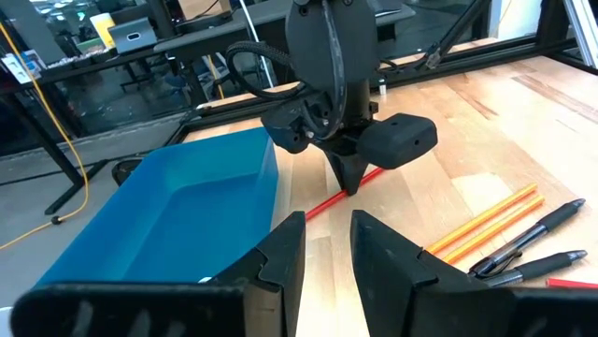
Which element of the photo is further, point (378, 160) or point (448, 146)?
point (448, 146)

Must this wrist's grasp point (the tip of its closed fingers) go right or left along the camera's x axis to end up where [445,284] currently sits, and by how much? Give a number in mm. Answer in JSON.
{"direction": "right", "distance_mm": 18}

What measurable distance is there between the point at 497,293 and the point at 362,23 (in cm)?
19.5

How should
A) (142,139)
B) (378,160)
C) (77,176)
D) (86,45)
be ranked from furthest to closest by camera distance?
1. (142,139)
2. (77,176)
3. (86,45)
4. (378,160)

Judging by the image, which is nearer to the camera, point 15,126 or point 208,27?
point 208,27

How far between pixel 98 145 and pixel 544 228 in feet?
12.234

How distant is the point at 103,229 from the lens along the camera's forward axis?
32.4cm

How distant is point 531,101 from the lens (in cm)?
43.2

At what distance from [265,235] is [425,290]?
0.864 feet

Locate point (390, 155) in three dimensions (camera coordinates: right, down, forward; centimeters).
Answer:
(7.0, -1.2, 23.8)

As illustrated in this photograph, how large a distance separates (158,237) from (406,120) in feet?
1.047

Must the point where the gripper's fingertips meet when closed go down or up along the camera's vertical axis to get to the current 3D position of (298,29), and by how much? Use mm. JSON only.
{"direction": "up", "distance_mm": 113}

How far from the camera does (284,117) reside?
10.83 inches

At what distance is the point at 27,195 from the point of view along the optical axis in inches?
101.13

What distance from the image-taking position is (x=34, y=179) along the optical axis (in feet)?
9.319

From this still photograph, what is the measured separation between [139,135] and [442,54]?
10.603 ft

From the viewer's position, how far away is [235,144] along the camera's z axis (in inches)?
16.71

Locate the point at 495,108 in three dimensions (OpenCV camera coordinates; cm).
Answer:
(28.4, -9.3, 44.0)

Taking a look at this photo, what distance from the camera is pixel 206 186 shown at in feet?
1.465

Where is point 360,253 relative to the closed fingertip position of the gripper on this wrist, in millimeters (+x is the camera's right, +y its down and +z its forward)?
(8, 6, -18)

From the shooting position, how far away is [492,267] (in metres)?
0.236

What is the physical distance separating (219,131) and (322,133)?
39.7 centimetres

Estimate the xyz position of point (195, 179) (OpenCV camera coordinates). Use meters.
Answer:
(-0.160, 0.012, 0.457)

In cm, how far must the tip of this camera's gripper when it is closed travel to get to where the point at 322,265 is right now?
18.7

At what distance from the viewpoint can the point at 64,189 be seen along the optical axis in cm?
250.6

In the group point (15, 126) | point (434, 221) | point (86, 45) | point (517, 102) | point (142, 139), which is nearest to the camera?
point (434, 221)

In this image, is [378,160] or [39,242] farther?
[39,242]
